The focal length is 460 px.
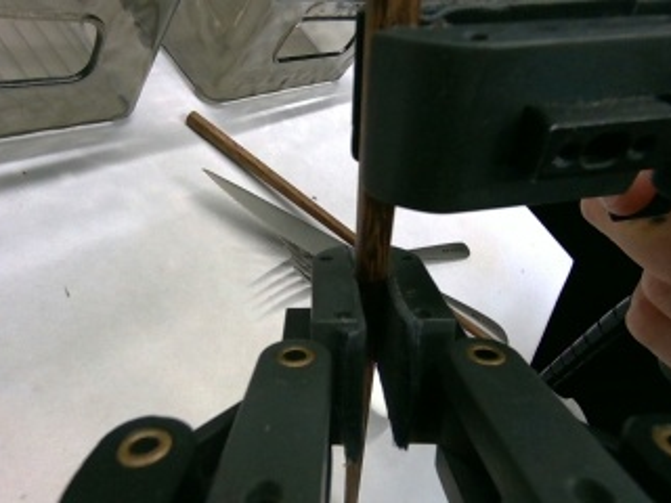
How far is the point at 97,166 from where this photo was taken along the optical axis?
0.200 metres

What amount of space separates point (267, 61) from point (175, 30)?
0.176ft

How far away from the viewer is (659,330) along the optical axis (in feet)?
0.344

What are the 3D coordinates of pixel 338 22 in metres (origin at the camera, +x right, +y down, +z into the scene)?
(0.002, -0.145, 0.287)

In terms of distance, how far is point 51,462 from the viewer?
0.139 metres

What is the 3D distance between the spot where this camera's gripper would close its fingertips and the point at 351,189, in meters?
0.199

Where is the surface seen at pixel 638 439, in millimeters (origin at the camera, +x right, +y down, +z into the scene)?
(43, 27, 65)

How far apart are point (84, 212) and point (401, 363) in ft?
0.507

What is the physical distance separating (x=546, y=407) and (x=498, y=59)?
0.051 m

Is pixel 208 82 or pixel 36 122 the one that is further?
pixel 208 82

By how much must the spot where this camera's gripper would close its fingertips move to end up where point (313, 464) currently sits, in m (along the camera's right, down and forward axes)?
(-0.010, 0.020, -0.056)

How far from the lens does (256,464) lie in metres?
0.058

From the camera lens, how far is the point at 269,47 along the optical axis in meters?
0.251

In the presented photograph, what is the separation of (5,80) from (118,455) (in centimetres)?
15.7

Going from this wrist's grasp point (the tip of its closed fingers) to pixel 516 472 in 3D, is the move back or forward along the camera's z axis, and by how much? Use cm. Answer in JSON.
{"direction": "back", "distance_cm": 5.5}

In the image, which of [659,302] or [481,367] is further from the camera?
[659,302]

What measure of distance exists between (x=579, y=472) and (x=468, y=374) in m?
0.023

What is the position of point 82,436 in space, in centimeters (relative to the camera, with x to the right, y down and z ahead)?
(-8.4, 6.1, 14.7)

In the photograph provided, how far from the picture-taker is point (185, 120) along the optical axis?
0.247 m

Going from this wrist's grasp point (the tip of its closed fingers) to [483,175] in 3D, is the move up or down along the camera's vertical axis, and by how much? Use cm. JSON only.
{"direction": "up", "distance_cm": 1.6}

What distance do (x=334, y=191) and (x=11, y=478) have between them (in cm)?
21.7

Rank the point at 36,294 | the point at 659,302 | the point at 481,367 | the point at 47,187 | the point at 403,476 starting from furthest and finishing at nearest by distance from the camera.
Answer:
the point at 403,476 → the point at 47,187 → the point at 36,294 → the point at 659,302 → the point at 481,367

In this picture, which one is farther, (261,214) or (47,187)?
(261,214)

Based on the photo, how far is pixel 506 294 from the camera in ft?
1.186

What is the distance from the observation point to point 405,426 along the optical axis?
0.308 ft

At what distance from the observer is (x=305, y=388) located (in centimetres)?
7.3

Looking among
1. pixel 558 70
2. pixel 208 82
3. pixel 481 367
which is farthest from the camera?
pixel 208 82
